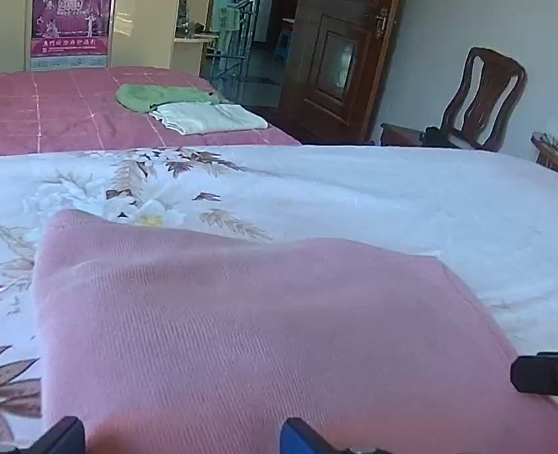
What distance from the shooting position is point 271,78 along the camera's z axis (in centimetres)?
442.5

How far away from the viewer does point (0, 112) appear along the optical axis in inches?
48.24

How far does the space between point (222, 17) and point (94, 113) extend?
122.61 inches

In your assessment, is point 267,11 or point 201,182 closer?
point 201,182

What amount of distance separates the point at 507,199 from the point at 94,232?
50.1 cm

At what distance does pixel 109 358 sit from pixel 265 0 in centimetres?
502.1

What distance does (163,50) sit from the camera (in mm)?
2476

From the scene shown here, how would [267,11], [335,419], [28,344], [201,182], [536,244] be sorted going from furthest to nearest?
[267,11] > [536,244] > [201,182] > [28,344] > [335,419]

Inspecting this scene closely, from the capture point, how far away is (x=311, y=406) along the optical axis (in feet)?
0.58

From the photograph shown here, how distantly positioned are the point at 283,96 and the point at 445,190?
3292 mm

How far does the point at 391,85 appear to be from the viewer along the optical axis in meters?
3.00

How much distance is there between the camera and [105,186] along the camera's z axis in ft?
1.25

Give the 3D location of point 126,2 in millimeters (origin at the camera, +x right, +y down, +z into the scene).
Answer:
(-706, -1162, 2242)

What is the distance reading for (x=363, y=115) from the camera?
9.952ft

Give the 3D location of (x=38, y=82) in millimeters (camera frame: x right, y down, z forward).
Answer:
(-826, -549, 1572)

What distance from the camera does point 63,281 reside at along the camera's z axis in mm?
211

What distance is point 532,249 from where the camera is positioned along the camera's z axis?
0.47 m

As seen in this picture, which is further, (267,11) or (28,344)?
(267,11)

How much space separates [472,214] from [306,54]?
10.429ft

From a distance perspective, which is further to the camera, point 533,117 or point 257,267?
point 533,117

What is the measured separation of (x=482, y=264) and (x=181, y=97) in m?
1.26

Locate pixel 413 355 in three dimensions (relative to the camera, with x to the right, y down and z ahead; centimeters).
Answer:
(6.5, 5.8, 22.3)

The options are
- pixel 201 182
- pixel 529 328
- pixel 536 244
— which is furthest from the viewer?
pixel 536 244
